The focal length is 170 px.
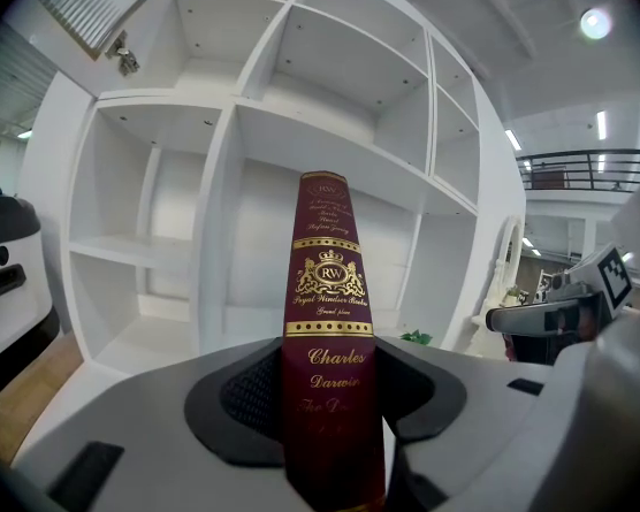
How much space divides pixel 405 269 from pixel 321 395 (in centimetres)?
73.7

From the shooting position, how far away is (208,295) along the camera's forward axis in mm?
282

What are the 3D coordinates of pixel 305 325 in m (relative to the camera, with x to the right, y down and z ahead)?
(-0.008, 0.038, 0.091)

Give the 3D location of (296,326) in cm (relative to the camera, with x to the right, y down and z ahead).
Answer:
(-1.3, 3.9, 9.3)

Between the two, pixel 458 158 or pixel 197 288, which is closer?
pixel 197 288

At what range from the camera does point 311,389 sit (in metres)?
0.08

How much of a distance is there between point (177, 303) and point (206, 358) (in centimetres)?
50.8

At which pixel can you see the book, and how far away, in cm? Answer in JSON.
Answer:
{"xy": [329, 336], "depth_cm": 8.7}

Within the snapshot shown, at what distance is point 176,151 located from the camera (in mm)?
369

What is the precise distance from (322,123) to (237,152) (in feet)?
0.59

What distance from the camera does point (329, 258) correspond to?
106mm

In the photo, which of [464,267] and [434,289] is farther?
[434,289]

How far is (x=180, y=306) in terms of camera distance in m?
0.42

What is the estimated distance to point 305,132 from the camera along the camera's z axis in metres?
0.26

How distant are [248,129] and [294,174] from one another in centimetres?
25.1

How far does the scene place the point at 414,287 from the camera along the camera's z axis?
658 mm

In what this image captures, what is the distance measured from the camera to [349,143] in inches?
10.60

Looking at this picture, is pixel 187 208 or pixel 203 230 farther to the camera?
pixel 187 208
